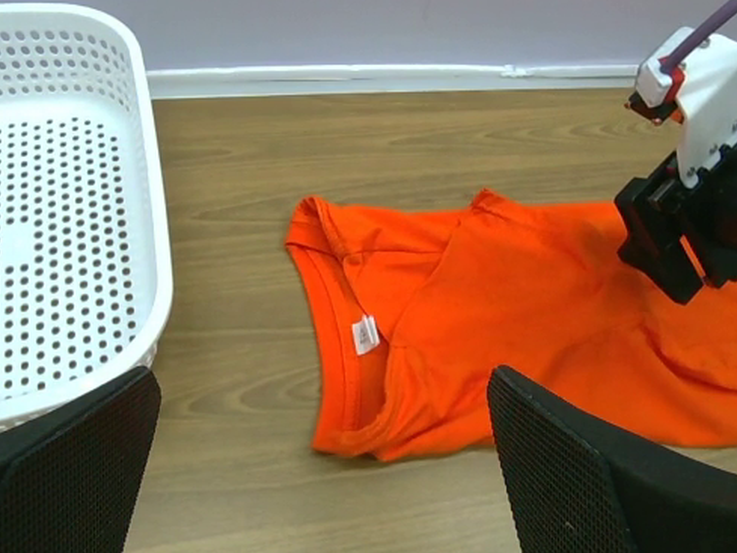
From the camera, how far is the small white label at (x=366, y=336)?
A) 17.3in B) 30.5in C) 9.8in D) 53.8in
A) 17.3in

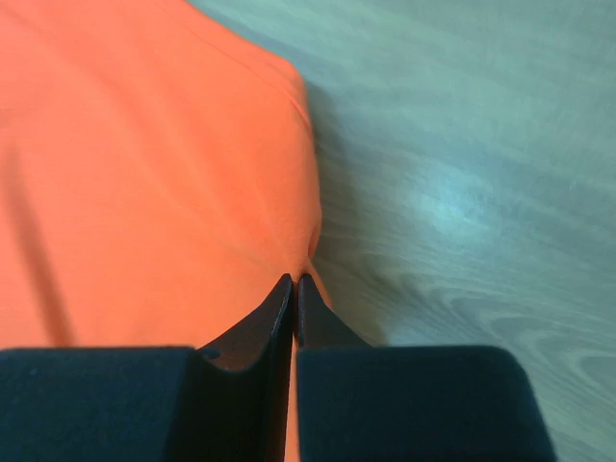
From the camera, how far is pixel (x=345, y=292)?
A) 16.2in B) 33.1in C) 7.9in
C) 7.9in

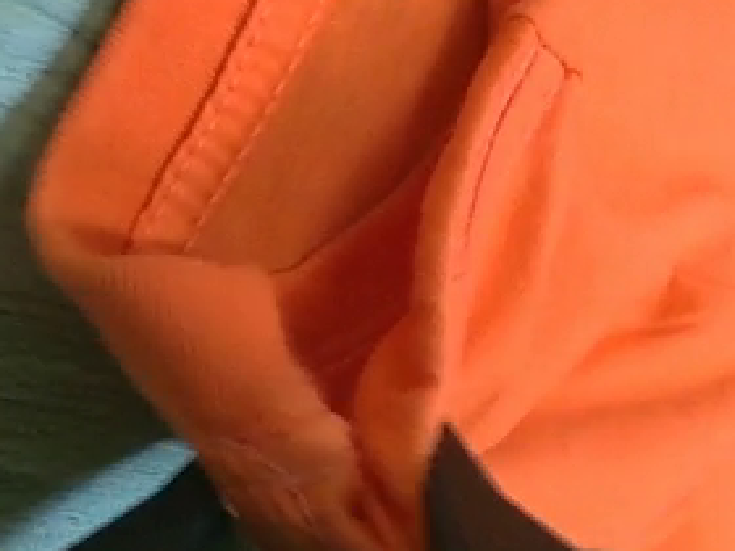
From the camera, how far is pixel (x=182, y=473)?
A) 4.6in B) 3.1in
A) 4.6in

